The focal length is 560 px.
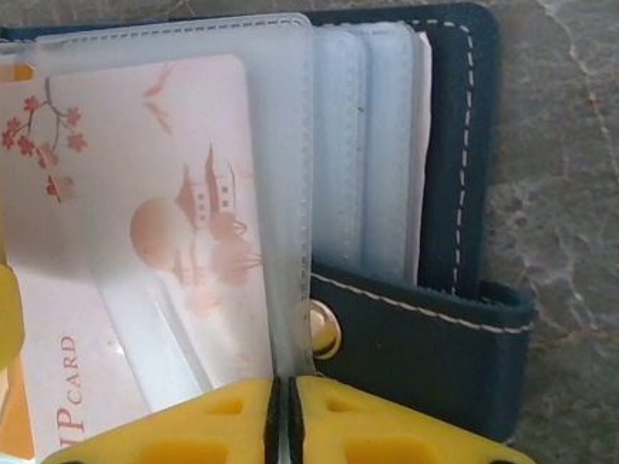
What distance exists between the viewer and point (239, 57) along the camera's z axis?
0.090 m

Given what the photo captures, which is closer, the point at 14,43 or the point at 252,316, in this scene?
the point at 252,316

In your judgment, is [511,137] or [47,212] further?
[47,212]

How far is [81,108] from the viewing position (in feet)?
0.331

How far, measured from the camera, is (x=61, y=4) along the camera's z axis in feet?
0.378

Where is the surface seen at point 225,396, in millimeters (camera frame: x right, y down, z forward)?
(-12, 24, 82)

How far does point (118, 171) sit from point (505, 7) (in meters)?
0.070

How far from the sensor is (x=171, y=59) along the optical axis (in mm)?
95

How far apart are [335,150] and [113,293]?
0.167 feet

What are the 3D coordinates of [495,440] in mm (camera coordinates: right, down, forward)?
(25, 28, 77)

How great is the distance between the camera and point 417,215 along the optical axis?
8.5cm

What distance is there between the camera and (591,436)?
0.284ft

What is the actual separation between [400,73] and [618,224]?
0.125 ft

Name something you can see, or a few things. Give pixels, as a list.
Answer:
- clear sleeve [286, 182]

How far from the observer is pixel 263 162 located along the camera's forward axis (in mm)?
89

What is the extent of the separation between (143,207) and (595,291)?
0.244 feet

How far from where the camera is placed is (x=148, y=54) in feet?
0.320
